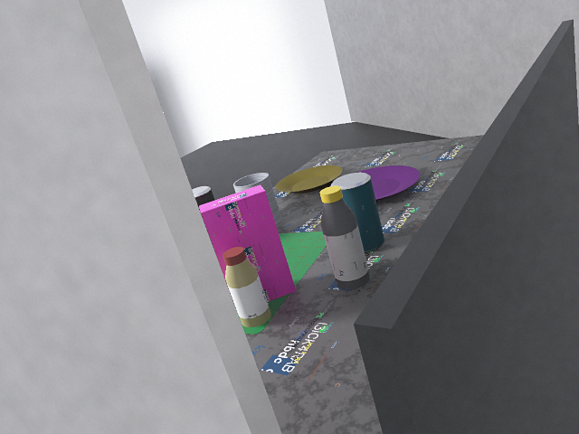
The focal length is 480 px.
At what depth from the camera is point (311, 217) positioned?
99.7 centimetres

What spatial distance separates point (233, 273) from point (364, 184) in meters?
0.250

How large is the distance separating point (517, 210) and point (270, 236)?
339 millimetres

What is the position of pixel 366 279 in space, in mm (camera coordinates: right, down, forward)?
(114, 92, 701)

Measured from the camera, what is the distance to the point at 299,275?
2.557 ft

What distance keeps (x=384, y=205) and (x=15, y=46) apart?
0.803 m

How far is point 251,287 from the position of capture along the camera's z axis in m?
0.657

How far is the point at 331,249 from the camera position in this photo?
682mm

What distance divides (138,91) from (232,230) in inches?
19.15

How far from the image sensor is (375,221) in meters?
0.774

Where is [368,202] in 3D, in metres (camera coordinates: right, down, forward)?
(0.126, -0.024, 0.757)

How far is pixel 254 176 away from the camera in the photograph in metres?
1.039

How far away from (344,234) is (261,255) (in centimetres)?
12.8

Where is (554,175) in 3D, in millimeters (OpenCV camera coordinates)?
(398, -62, 715)

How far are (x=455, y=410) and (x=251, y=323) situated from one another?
1.327 ft

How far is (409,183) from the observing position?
0.989 meters

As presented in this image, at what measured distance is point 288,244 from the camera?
0.903 metres

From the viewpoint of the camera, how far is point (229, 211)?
671 mm
